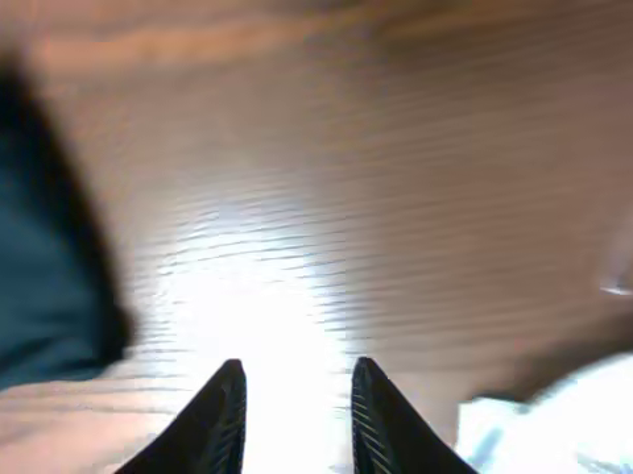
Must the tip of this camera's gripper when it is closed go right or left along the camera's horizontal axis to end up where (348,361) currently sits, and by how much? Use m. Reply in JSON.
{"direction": "right", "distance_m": 0.021}

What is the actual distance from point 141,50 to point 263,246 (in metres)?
0.103

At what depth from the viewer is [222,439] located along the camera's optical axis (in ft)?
0.229

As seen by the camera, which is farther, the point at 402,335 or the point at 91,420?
the point at 91,420

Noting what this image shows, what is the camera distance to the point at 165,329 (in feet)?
0.730

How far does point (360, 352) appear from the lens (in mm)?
223

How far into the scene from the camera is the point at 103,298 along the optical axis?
0.715 feet

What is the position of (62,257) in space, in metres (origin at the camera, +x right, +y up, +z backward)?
(-0.125, -0.010, -0.205)

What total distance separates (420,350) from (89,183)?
0.603 ft

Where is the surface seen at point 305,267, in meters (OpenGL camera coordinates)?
(-0.006, -0.015, -0.210)

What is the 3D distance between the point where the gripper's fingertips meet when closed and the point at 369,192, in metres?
0.121

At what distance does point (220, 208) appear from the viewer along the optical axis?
0.664 feet

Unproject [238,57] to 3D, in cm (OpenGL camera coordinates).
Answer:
(-3.4, 7.8, -18.3)

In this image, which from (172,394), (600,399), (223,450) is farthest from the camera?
(172,394)

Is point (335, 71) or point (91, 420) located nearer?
point (335, 71)

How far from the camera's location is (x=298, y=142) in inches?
7.58

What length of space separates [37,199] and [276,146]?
0.382 ft

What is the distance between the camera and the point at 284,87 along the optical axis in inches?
7.32

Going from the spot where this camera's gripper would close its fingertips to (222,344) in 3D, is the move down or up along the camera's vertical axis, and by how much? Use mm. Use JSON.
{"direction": "down", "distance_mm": 22}

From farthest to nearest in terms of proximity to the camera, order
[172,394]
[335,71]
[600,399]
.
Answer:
[172,394]
[600,399]
[335,71]

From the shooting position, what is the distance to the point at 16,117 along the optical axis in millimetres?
192

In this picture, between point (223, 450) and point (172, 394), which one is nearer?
point (223, 450)

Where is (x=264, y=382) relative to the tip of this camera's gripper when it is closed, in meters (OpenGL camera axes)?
(-0.024, -0.044, -0.135)

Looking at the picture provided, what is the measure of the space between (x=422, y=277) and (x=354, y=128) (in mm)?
79

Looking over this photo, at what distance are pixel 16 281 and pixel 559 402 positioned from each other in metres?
0.273

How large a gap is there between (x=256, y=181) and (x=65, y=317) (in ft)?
0.404

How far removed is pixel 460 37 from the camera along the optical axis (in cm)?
17.8
